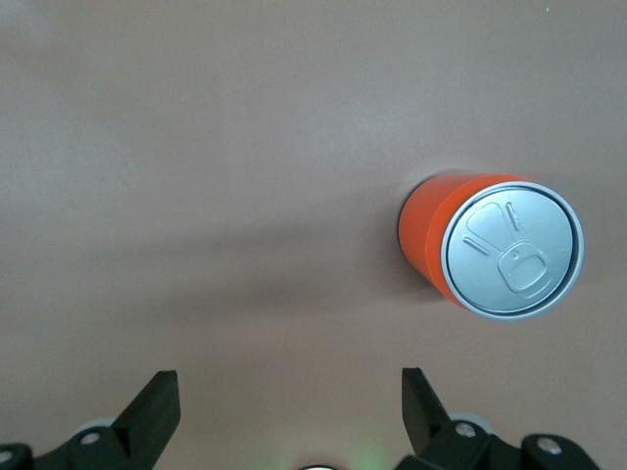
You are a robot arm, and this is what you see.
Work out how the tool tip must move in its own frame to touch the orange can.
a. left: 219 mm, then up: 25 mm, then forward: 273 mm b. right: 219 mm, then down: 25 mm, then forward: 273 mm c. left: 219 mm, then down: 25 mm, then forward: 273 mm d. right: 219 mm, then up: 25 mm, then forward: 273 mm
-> d.
